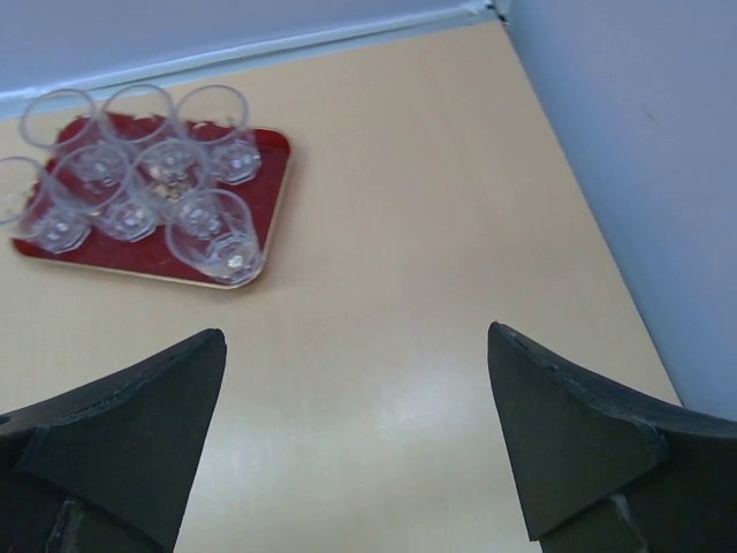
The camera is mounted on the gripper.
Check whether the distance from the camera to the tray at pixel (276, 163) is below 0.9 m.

Yes

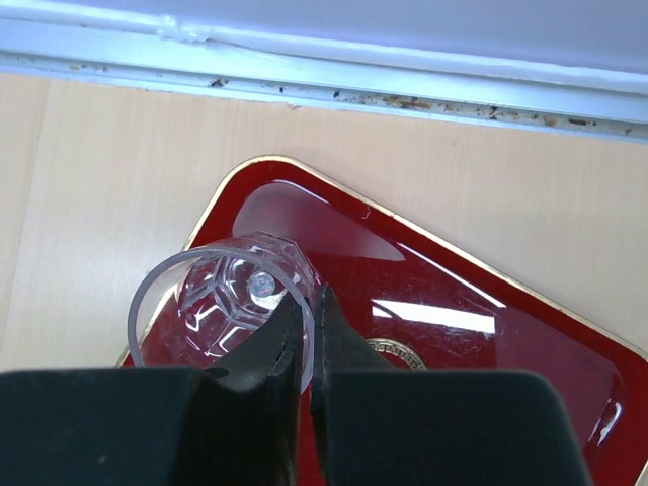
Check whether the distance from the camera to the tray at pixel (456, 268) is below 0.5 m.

Yes

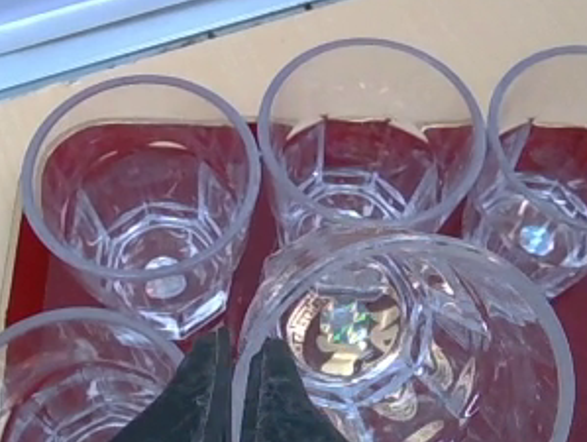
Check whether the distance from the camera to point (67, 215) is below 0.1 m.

No

